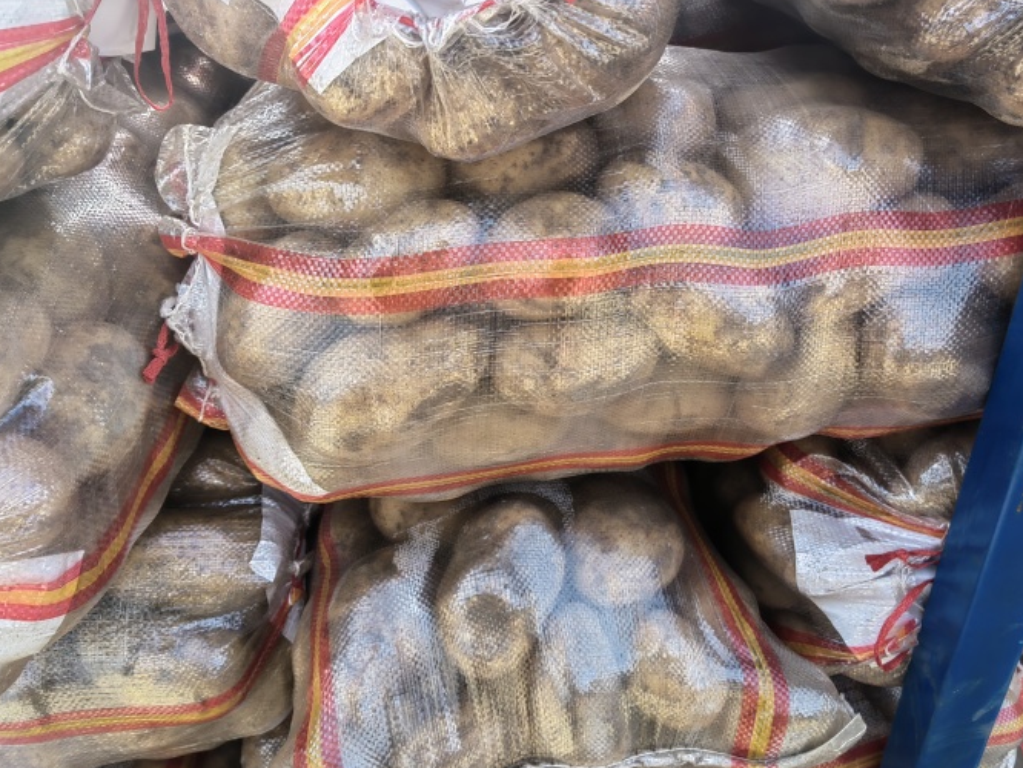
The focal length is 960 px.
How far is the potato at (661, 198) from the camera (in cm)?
63.0
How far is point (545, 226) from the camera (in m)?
0.570
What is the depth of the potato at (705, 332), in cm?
61.0
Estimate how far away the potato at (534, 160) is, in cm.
65.5
